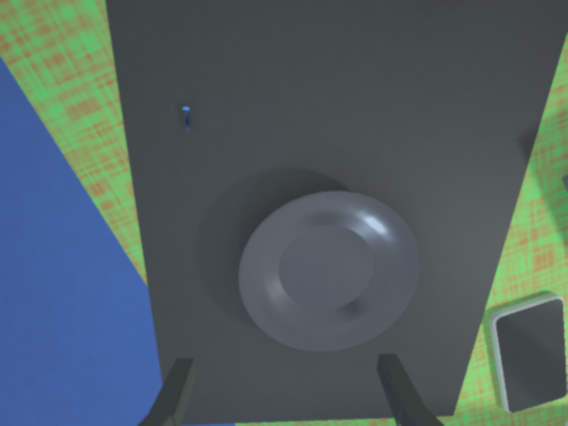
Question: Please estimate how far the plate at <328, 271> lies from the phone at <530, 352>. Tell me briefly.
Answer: That's roughly 25.0 cm.

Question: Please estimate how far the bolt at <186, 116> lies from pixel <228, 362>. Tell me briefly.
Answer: That's roughly 24.9 cm.

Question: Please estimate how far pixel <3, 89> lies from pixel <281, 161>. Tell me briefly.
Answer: That's roughly 98.3 cm.

